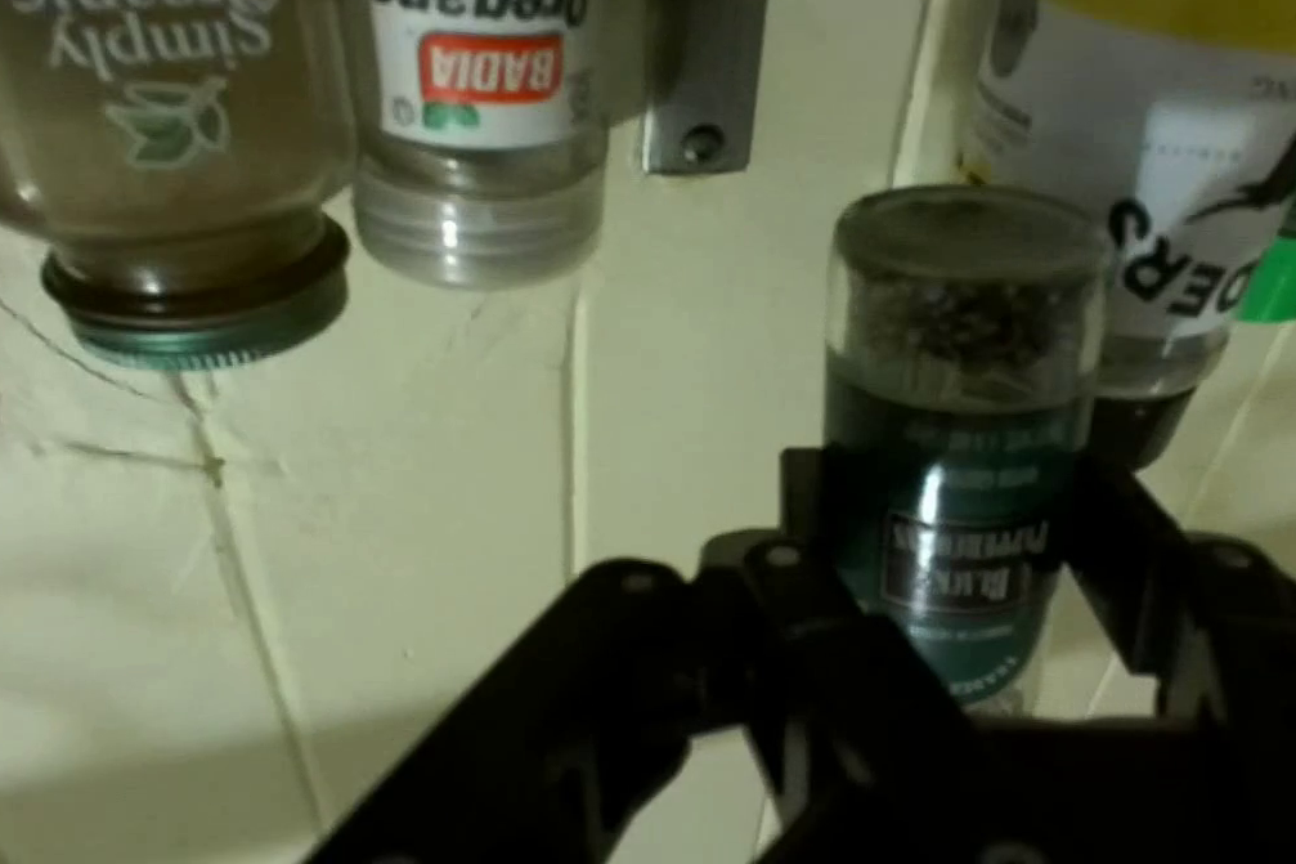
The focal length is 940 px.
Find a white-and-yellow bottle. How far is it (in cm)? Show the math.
Position in the image: (1137, 130)
Edges: (984, 52), (1288, 207)
Size in pixels = sqrt((1288 - 984)**2 + (207 - 52)**2) = 341 px
Actual size ~ 6.3 cm
Depth = focal length * actual size / size in pixels = 940 * 6.3 / 341 = 17.4 cm
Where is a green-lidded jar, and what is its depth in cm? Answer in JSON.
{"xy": [147, 130], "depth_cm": 12.2}
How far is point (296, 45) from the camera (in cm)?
12.8
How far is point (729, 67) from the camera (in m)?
0.201
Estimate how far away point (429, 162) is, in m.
0.150
